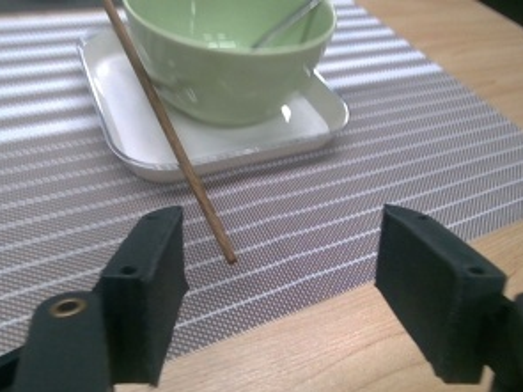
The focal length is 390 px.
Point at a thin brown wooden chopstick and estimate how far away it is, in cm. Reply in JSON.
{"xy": [185, 164], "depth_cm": 19.1}
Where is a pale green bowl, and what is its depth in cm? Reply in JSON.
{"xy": [229, 82], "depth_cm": 19.7}
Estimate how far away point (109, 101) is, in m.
0.247
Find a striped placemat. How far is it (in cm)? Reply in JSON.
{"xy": [7, 203], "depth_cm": 19.1}
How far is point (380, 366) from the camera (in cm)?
16.3
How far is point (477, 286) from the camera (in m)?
0.069
